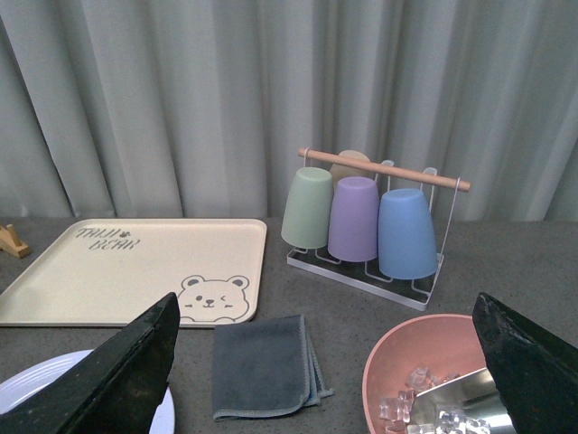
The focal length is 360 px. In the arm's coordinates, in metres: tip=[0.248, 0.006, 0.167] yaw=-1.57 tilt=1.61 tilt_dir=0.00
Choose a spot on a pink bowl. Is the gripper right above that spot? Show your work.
Pink bowl: pixel (440, 343)
Spot straight below the gripper: below the image
Gap right in the image ≈ 0.144 m
Gap up in the image ≈ 0.197 m
Image right, in the arm's axes = (cos(yaw), sin(yaw)) = (cos(-1.57), sin(-1.57)) = (0.001, -1.000)
Image up, in the arm's axes = (-sin(yaw), cos(yaw)) = (1.000, 0.001)
Move = gap right × image right + gap up × image up = 0.144 × (0.001, -1.000) + 0.197 × (1.000, 0.001) = (0.197, -0.144) m
New position = tip + move = (0.248, 0.006) + (0.197, -0.144) = (0.445, -0.138) m
Distance to move = √(0.197² + (-0.144)²) = 0.244 m
Lined up (within 0.02 m)? 0.244 ≥ 0.02, so no
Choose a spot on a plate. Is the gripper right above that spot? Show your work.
Plate: pixel (19, 388)
Spot straight below the gripper: below the image
Gap right in the image ≈ -0.312 m
Gap up in the image ≈ 0.182 m
Image right, in the arm's axes = (cos(yaw), sin(yaw)) = (cos(-1.57), sin(-1.57)) = (0.001, -1.000)
Image up, in the arm's axes = (-sin(yaw), cos(yaw)) = (1.000, 0.001)
Move = gap right × image right + gap up × image up = -0.312 × (0.001, -1.000) + 0.182 × (1.000, 0.001) = (0.182, 0.312) m
New position = tip + move = (0.248, 0.006) + (0.182, 0.312) = (0.430, 0.318) m
Distance to move = √(0.182² + 0.312²) = 0.361 m
Lined up (within 0.02 m)? 0.361 ≥ 0.02, so no
